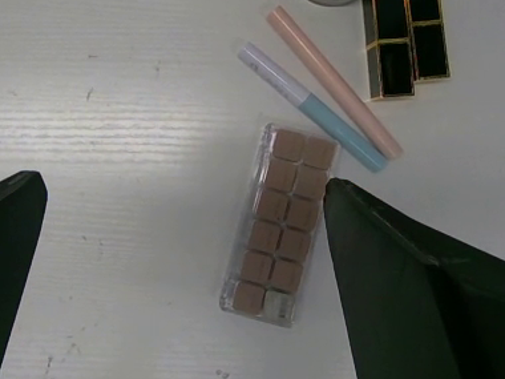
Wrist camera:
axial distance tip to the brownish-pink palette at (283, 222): 0.091 m
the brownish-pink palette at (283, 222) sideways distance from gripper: 0.059 m right
